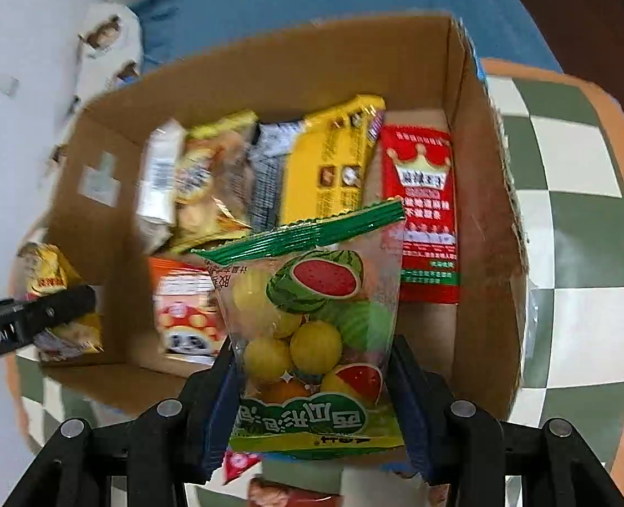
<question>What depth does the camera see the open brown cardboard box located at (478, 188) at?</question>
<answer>0.180 m.</answer>
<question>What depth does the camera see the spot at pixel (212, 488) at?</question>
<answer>0.277 m.</answer>
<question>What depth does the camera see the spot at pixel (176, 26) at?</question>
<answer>0.983 m.</answer>
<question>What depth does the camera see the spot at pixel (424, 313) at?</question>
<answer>0.228 m.</answer>
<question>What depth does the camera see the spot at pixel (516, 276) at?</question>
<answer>0.131 m.</answer>
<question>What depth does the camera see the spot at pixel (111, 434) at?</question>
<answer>0.066 m.</answer>
